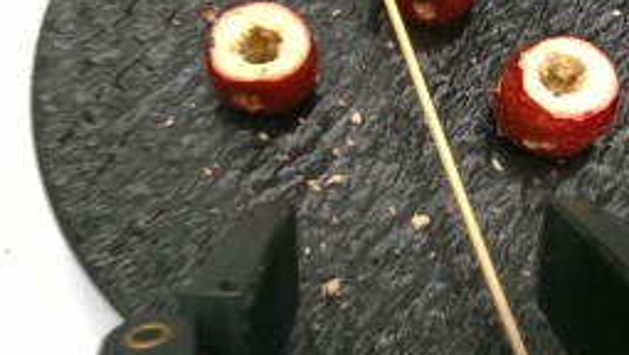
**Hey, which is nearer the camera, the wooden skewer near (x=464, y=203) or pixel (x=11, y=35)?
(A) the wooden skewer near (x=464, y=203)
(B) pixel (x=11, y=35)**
(A)

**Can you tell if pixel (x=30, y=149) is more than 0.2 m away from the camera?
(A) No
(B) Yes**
(A)

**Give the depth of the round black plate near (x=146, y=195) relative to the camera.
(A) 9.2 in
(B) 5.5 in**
(B)

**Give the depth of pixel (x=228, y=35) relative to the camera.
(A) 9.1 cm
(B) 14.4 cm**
(B)

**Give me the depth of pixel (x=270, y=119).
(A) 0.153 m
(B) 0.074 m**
(A)

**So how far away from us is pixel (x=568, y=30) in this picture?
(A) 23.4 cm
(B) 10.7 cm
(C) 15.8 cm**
(C)

